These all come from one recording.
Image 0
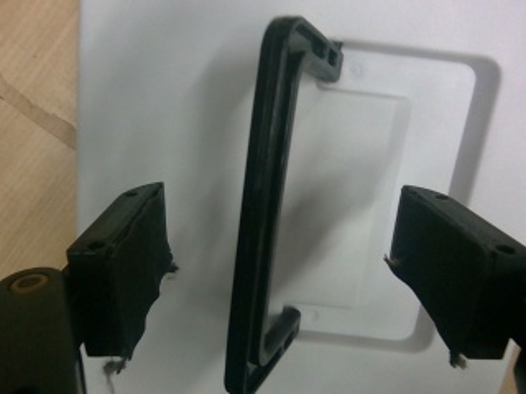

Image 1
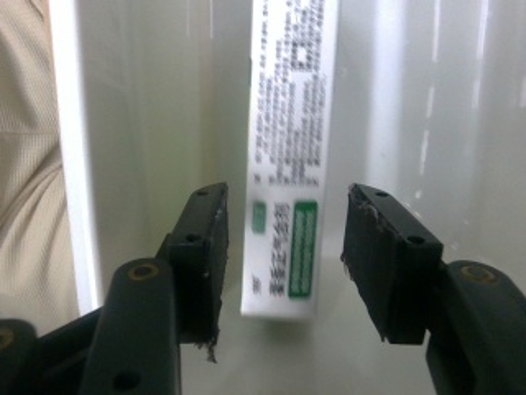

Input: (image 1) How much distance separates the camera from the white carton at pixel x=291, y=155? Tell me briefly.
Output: It's roughly 120 millimetres from the lens.
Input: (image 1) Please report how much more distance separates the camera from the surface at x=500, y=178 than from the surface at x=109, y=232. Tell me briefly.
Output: Roughly 112 millimetres farther from the camera.
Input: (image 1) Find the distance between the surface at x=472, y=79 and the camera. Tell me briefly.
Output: Depth: 203 millimetres.
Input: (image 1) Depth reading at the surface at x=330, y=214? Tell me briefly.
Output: Its depth is about 223 millimetres.
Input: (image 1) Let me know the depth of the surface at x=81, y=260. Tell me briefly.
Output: I'd say 99 millimetres.
